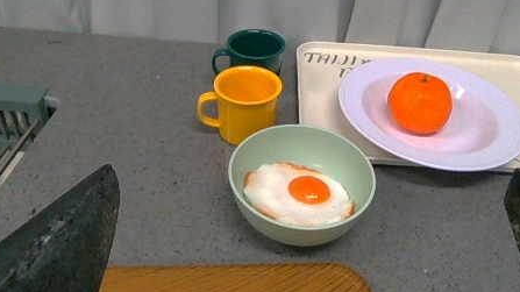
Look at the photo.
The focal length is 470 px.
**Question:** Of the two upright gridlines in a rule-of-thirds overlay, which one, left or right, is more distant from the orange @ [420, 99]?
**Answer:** left

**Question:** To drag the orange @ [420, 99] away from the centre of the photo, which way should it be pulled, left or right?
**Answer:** right

